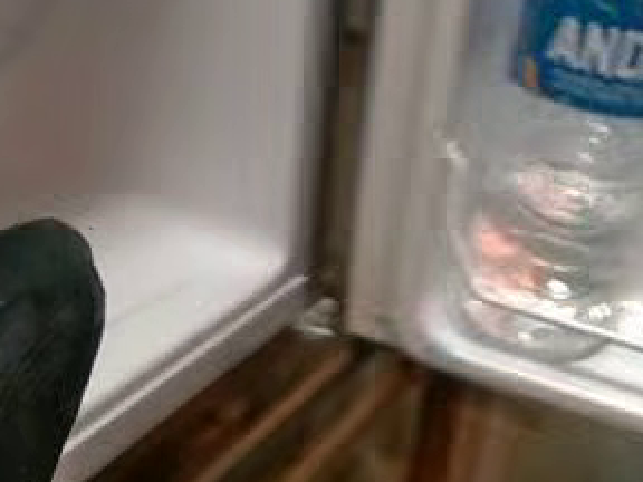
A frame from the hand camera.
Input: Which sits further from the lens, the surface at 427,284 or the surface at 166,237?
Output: the surface at 166,237
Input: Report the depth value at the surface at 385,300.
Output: 39.7 cm
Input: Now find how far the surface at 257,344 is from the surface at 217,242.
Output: 5.4 cm
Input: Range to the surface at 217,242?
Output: 43.7 cm
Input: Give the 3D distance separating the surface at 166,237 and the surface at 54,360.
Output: 36.9 cm
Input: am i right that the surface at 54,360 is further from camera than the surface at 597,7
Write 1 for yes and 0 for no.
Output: 0
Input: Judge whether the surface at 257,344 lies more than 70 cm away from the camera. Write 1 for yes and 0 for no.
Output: 0
